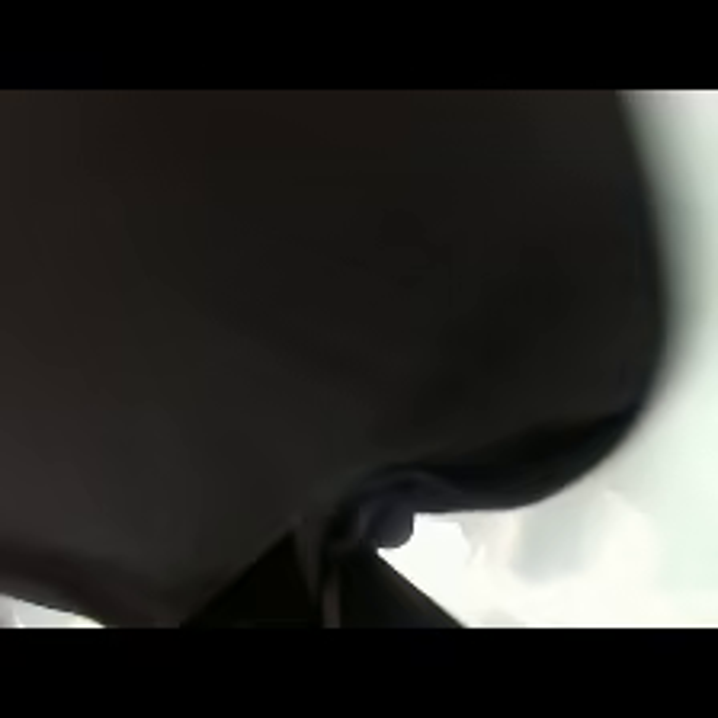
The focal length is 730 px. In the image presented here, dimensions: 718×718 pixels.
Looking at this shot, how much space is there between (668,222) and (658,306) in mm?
19

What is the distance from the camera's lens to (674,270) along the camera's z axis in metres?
0.155

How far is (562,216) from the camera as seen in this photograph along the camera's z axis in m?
0.161

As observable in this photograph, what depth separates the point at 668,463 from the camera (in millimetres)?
175

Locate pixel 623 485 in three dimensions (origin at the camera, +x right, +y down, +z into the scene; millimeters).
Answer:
(78, 22, 184)

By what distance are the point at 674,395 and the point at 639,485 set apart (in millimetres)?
26

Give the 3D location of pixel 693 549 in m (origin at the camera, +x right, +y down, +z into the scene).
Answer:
(0.093, 0.037, 0.180)

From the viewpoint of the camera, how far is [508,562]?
8.42 inches

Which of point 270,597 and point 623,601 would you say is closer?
point 270,597

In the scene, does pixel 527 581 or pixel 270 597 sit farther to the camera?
pixel 527 581

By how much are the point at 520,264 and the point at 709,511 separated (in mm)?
74

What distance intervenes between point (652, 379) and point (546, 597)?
0.250 ft

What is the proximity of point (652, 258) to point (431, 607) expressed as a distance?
3.42 inches

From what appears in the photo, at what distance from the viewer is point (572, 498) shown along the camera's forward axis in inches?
7.63

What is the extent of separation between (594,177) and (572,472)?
0.248ft

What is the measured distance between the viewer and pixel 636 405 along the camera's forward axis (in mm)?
173

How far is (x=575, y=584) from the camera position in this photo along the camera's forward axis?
20.4 centimetres

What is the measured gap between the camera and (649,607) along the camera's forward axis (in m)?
0.194

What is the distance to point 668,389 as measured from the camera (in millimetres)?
167

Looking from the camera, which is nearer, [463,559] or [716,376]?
[716,376]

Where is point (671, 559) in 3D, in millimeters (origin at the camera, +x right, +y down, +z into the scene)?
(90, 40, 185)
